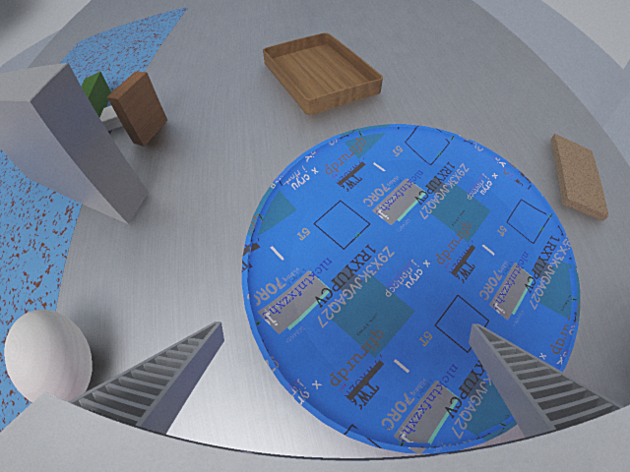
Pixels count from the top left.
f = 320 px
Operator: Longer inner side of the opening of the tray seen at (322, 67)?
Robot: About 11.9 cm.
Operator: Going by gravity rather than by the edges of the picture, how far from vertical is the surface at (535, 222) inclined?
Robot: About 68°.
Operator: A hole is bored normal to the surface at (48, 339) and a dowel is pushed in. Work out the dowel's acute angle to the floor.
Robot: About 40°.
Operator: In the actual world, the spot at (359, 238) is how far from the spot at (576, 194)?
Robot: About 21.5 cm.
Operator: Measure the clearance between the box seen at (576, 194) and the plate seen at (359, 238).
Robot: About 4.0 cm.
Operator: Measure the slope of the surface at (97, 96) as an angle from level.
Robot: About 90°.
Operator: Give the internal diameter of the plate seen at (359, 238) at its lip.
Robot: About 23.7 cm.
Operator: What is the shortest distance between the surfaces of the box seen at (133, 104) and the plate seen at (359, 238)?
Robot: About 15.7 cm.
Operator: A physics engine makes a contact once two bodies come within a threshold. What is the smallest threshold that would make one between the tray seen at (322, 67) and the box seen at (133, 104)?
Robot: About 12.5 cm.
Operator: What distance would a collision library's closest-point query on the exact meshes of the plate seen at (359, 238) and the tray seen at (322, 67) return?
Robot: About 5.2 cm.
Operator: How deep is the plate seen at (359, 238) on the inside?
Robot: About 1.4 cm.
